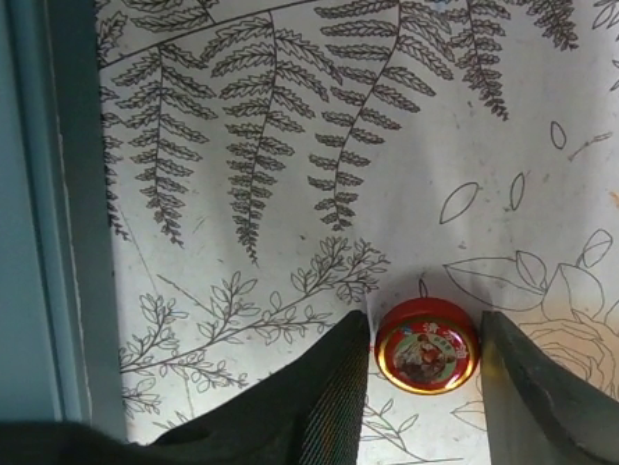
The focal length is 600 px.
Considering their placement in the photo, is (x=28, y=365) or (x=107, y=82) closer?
(x=107, y=82)

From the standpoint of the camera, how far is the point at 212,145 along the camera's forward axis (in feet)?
0.45

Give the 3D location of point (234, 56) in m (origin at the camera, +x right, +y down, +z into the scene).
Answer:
(-0.014, -0.036, 0.129)

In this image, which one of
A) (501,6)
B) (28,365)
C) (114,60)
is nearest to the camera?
(501,6)

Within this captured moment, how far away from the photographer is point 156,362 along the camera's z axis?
0.17 meters

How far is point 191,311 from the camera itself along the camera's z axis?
6.27 inches

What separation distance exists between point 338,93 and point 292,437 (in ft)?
0.25

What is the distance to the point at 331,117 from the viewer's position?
13.0cm

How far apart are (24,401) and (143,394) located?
3.3 centimetres

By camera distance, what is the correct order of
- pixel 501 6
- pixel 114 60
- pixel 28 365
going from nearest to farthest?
1. pixel 501 6
2. pixel 114 60
3. pixel 28 365

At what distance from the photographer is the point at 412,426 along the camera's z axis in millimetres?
165

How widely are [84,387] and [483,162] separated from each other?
102mm

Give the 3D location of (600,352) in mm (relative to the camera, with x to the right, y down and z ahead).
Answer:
(75, 31, 144)

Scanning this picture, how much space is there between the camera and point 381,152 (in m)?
0.13

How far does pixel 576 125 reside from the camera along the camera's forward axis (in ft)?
0.40

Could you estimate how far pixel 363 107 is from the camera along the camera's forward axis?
0.420 feet

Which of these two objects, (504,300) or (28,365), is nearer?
(504,300)

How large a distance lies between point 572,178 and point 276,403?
0.08m

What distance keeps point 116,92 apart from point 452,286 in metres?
0.09

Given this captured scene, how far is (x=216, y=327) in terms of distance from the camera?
0.526 ft

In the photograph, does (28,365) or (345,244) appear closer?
(345,244)

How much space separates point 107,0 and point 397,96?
0.196 feet

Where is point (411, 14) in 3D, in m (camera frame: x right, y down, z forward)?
(0.020, -0.043, 0.118)
